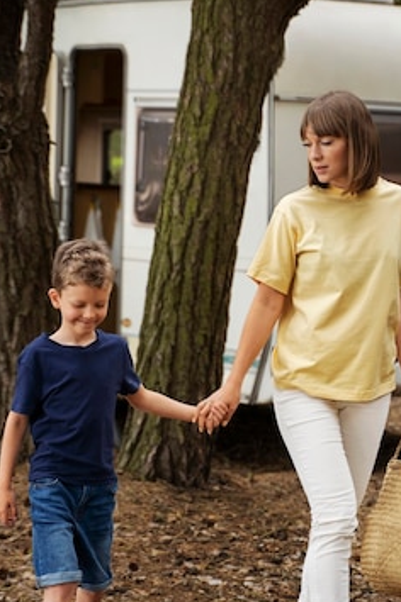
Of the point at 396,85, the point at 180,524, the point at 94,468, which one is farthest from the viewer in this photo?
the point at 396,85

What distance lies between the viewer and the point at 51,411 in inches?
201

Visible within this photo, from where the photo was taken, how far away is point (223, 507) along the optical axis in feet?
27.3

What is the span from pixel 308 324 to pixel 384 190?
504 millimetres

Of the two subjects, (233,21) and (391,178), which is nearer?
(233,21)

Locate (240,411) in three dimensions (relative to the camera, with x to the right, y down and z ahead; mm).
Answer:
(266, 735, 11213)

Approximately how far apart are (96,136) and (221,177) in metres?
4.12

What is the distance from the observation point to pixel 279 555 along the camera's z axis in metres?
7.55

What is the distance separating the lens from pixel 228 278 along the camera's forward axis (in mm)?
8393

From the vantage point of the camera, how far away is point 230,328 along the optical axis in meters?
9.80

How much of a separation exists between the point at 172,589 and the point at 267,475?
8.53 ft

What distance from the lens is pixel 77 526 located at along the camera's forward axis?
17.1 feet

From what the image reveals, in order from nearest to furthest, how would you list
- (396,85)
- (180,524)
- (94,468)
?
1. (94,468)
2. (180,524)
3. (396,85)

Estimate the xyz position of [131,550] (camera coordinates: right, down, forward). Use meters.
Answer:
(-0.30, 1.10, 7.43)

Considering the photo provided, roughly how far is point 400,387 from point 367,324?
495 centimetres

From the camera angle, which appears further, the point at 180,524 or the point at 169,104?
the point at 169,104

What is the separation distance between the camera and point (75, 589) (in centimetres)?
548

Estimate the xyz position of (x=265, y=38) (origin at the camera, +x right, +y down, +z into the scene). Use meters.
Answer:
(0.32, -1.30, 8.32)

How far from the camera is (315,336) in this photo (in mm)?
5291

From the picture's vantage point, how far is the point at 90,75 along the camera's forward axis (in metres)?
12.1

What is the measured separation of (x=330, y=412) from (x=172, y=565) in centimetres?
215

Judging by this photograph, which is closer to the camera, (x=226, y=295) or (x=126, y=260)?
(x=226, y=295)

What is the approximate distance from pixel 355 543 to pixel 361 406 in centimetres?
282
